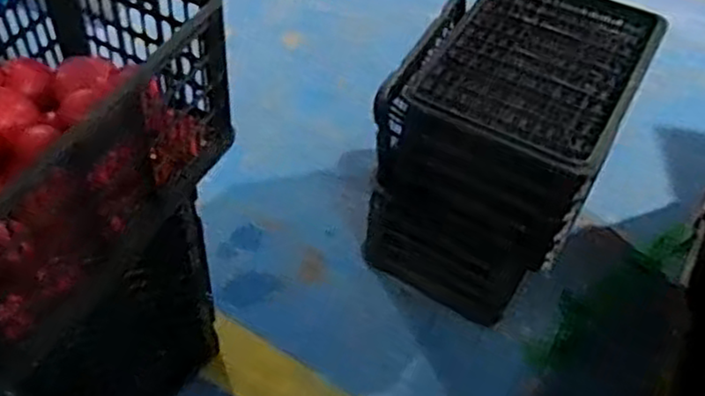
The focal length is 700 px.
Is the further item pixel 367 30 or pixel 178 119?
pixel 367 30

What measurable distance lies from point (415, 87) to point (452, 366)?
0.59 metres

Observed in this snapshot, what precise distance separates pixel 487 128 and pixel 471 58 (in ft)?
0.52

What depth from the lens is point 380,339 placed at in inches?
59.16

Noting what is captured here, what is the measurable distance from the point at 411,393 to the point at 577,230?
524mm

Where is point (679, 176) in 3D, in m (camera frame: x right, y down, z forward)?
(0.753, -0.055, 1.769)

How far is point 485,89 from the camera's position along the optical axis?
124.5 centimetres

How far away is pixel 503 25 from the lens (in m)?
1.35

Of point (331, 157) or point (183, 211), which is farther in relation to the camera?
point (331, 157)

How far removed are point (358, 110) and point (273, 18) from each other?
0.77 meters

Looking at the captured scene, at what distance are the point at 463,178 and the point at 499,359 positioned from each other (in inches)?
14.79

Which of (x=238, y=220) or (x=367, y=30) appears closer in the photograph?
(x=238, y=220)

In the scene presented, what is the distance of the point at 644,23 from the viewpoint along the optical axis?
4.431 ft

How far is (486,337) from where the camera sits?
1.52 m

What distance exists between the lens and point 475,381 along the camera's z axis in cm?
148.6

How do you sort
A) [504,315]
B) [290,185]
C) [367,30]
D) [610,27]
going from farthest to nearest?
1. [367,30]
2. [290,185]
3. [504,315]
4. [610,27]

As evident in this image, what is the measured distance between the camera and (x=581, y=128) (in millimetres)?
1194

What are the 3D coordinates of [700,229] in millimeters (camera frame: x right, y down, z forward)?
(737, 62, 1645)

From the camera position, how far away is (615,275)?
160.5 cm

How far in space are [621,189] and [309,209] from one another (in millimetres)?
759

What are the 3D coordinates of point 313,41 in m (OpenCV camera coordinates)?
(-0.126, -0.498, 2.212)

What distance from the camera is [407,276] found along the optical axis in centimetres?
155.5

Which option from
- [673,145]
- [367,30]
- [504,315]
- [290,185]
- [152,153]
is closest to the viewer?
[152,153]
